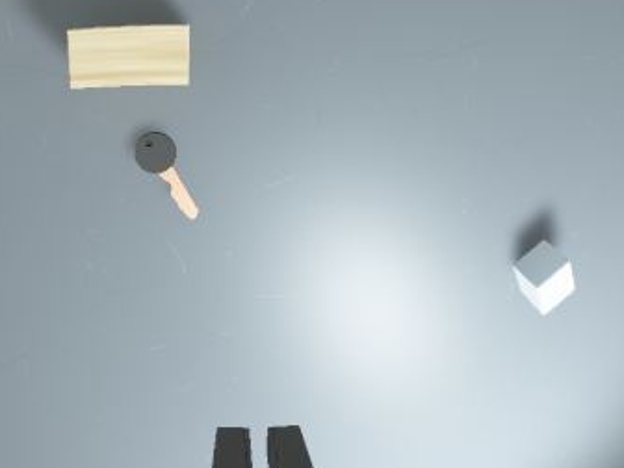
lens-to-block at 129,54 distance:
15.9 cm
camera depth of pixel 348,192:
25.6 cm
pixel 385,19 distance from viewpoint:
21.5 cm
